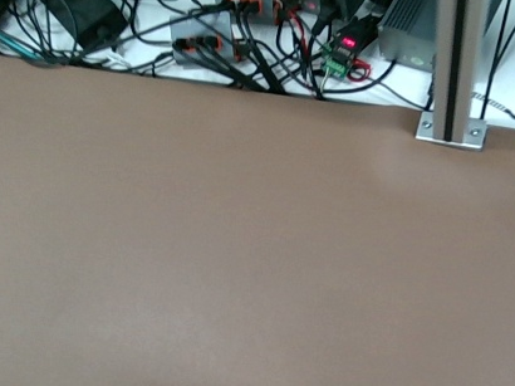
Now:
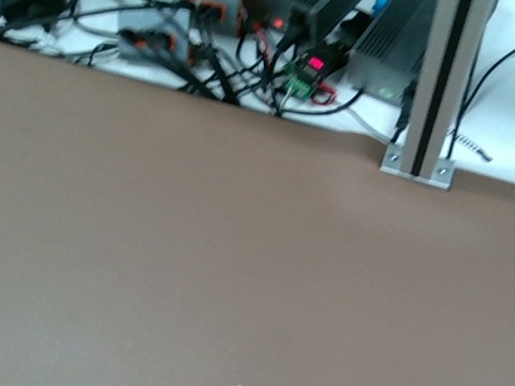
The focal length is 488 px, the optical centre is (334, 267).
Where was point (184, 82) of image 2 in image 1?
[233, 78]
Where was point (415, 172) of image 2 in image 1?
[447, 138]
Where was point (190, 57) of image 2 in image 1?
[235, 54]
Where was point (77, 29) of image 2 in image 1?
[138, 42]
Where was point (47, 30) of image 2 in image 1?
[114, 50]
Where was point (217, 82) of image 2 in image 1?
[261, 74]
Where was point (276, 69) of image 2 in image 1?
[314, 52]
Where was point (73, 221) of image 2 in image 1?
[159, 217]
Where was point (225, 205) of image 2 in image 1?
[280, 189]
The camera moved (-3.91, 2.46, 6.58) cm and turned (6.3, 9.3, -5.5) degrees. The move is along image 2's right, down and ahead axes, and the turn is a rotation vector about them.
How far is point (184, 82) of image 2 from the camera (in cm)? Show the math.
In image 1: (233, 78)
Lens distortion: small
Without the rotation = (233, 78) rotated by (-6.3, -9.3, 5.5) degrees = (169, 118)
Disparity in y = 118 - 82 = 36 px
Pixels from centre = 118 - 267 = -149 px
Depth = (focal length · move down - pixels from centre · move ahead) / disparity = (488 · 2.46 - (-149) · 6.58) / 36 = (1200.48 - (-980.42)) / 36 = 2180.9 / 36 = 60.6 cm
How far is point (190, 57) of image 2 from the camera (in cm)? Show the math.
In image 1: (235, 54)
Lens distortion: small
Without the rotation = (235, 54) rotated by (-6.3, -9.3, 5.5) degrees = (174, 95)
Disparity in y = 95 - 57 = 38 px
Pixels from centre = 95 - 267 = -172 px
Depth = (focal length · move down - pixels from centre · move ahead) / disparity = (488 · 2.46 - (-172) · 6.58) / 38 = (1200.48 - (-1131.76)) / 38 = 2332.24 / 38 = 61.4 cm
